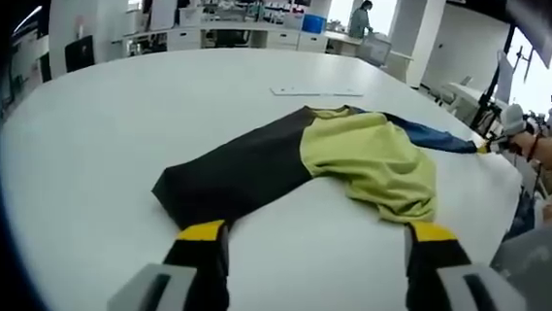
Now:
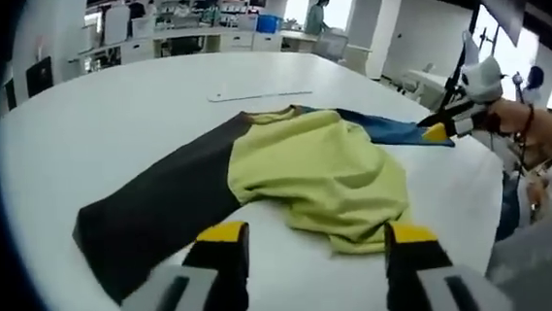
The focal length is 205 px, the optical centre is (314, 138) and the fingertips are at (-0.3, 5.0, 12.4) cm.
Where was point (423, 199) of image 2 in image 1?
[448, 193]
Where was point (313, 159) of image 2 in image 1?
[366, 150]
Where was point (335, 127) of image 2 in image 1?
[382, 128]
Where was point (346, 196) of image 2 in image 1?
[393, 177]
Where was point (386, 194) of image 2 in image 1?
[421, 182]
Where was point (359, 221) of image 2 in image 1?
[401, 196]
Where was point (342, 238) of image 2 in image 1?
[387, 209]
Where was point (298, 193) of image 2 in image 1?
[359, 171]
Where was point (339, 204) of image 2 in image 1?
[387, 183]
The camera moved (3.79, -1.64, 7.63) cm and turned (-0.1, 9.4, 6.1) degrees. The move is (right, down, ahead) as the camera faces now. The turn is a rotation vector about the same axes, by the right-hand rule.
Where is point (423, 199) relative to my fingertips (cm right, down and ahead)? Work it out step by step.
Match in image 1: (448, 193)
Lens distortion: large, but it mostly cancels out here
Without the rotation = (448, 193) rotated by (0.1, -9.4, -6.1) degrees = (409, 176)
Parallax in y = 176 − 199 = -23 px
Pixels from centre = 176 − 138 = 38 px
Depth = (focal length × move down − pixels from centre × move ahead) / parallax = (205 × (-1.64) − 38 × 7.63) / (-23) = (-336.2 − 289.94) / (-23) = -626.14 / (-23) = 27.2 cm
Right of the camera ≈ 16.7 cm
Down from the camera ≈ 9.4 cm
Offset = (right, down, depth) − fingertips = (16.7, 9.4, 27.2) − (-0.3, 5.0, 12.4) = (17.0, 4.4, 14.8) cm
Would the fingertips close on that exact spot? no
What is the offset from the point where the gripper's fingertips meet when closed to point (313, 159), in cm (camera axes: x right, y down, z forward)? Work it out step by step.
Match in image 1: (366, 150)
Lens distortion: too large to triangulate
Depth ≈ 30.7 cm
Right of the camera = (x − centre x) × depth / focal length = (313 − 314) × 30.7 / 205 = -0.1 cm
Down from the camera = (y − centre y) × depth / focal length = (159 − 138) × 30.7 / 205 = 3.1 cm
Offset = (right, down, depth) − fingertips = (-0.1, 3.1, 30.7) − (-0.3, 5.0, 12.4) = (0.2, -1.9, 18.3) cm
Would the fingertips close on that exact spot? no
